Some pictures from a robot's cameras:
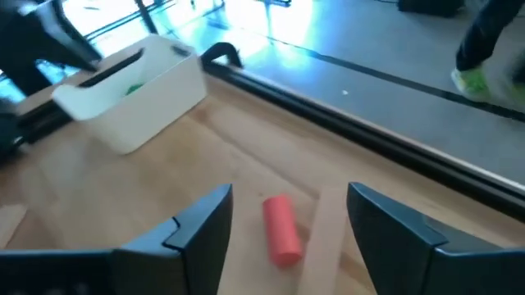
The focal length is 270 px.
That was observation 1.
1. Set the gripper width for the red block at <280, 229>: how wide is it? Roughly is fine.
around 31 millimetres
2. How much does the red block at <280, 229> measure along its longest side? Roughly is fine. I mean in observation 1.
around 70 millimetres
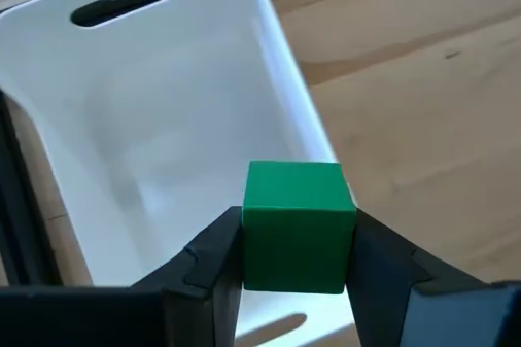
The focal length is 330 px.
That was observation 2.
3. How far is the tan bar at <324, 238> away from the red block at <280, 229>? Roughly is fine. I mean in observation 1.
around 50 millimetres
